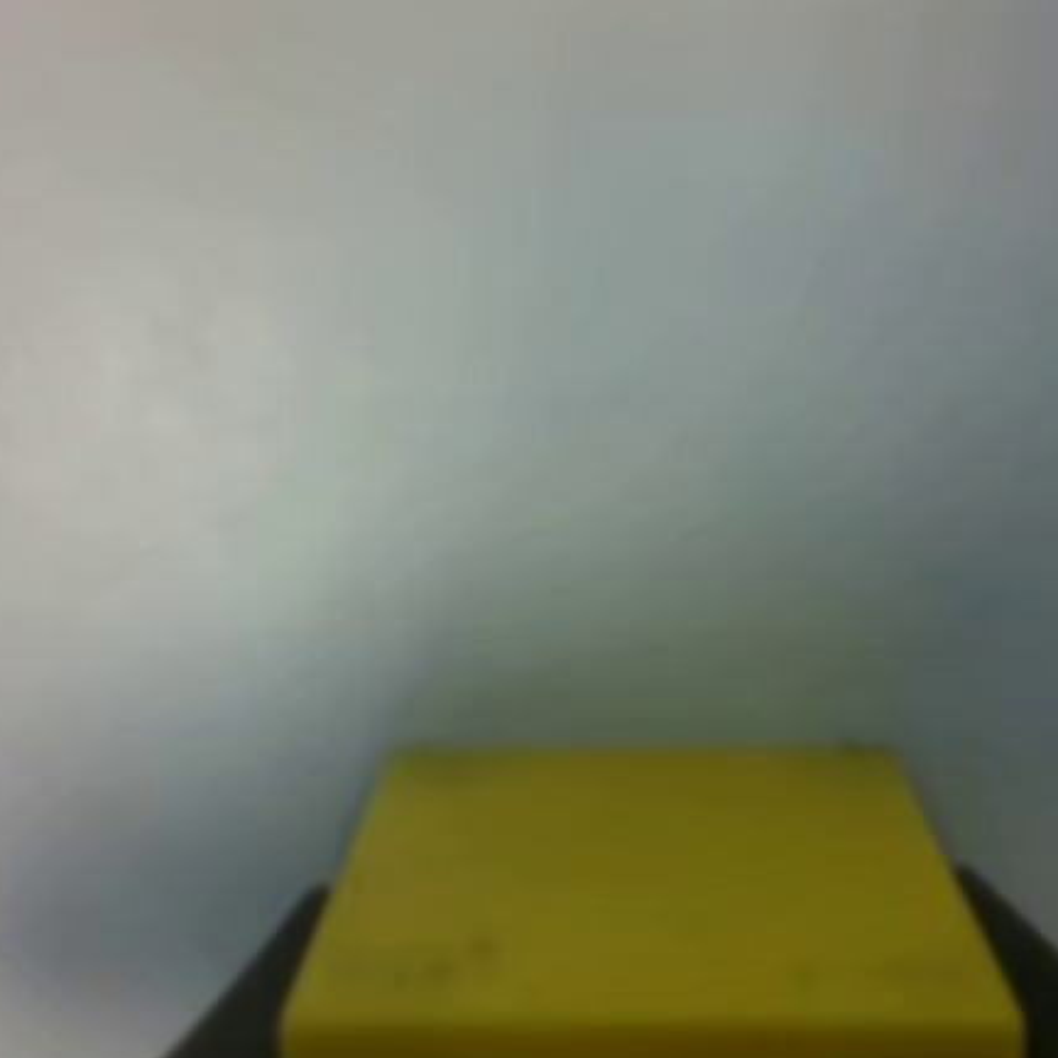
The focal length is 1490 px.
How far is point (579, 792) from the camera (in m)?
0.114
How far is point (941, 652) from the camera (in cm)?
11.5
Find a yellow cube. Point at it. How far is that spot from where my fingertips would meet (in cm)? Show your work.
Where the fingertips would meet: at (606, 953), depth ≈ 12.0 cm
Yellow cube: at (601, 958), depth ≈ 9.5 cm
Forward = object depth - fingertip depth = 9.5 - 12.0 = -2.5 cm
Right of the fingertips ≈ -0.1 cm
Down from the fingertips ≈ -0.6 cm
Straight-line distance = sqrt(forward^2 + right^2 + down^2) = sqrt((-2.5)^2 + (-0.1)^2 + (-0.6)^2) = 2.6 cm
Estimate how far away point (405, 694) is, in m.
0.116
